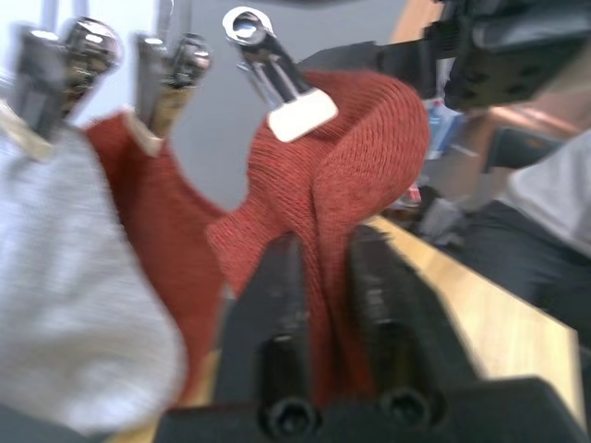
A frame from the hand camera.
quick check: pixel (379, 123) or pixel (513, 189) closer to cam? pixel (379, 123)
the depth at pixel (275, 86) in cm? ~11.2 centimeters
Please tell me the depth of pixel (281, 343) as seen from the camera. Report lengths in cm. ~6.4 centimeters
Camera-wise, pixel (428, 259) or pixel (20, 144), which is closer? pixel (20, 144)
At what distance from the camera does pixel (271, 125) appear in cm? ~10.4 centimeters
